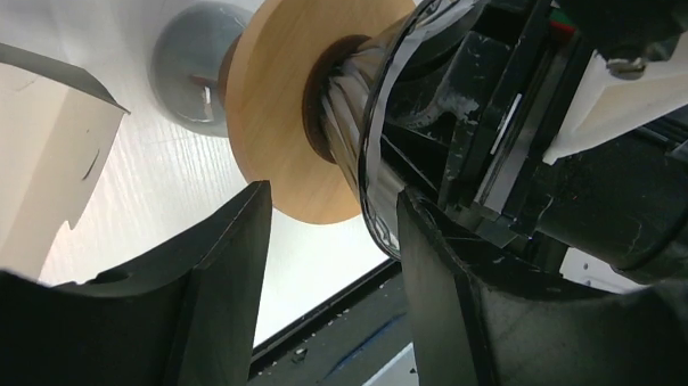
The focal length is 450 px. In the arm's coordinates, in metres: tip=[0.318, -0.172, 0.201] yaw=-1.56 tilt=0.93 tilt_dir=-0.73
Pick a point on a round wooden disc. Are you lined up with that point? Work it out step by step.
Round wooden disc: at (329, 3)
Spot straight below the gripper: (260, 167)
Gap right in the picture: about 0.036 m
Gap up in the picture: about 0.065 m
Picture right, in the arm's axes = (cos(yaw), sin(yaw)) = (cos(-1.56), sin(-1.56)) = (0.011, -1.000)
Picture up, in the arm's axes = (-sin(yaw), cos(yaw)) = (1.000, 0.011)
Move = gap right * picture right + gap up * picture up = 0.036 * (0.011, -1.000) + 0.065 * (1.000, 0.011) = (0.065, -0.035) m
Target = tip + move = (0.318, -0.172) + (0.065, -0.035) = (0.383, -0.207) m
Distance to move = sqrt(0.065^2 + (-0.035)^2) = 0.074 m
Lined up (within 0.02 m)? 0.074 >= 0.02, so no
